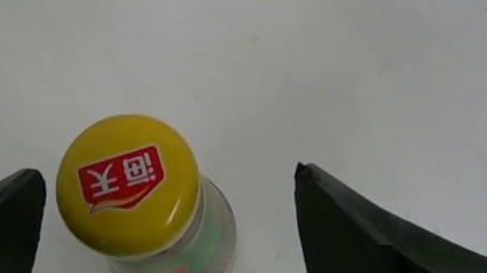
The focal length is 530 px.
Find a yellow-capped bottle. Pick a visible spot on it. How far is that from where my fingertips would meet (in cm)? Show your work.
Where the fingertips would meet: at (168, 178), depth ≈ 14.9 cm
Yellow-capped bottle: at (135, 200), depth ≈ 11.5 cm
Forward = object depth - fingertip depth = 11.5 - 14.9 = -3.4 cm
Right of the fingertips ≈ -0.6 cm
Down from the fingertips ≈ 0.0 cm
Distance = √(forward² + right² + down²) = √((-3.4)² + (-0.6)² + 0.0²) = 3.5 cm
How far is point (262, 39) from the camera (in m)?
0.34
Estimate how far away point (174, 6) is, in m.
0.35
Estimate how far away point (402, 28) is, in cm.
33.5
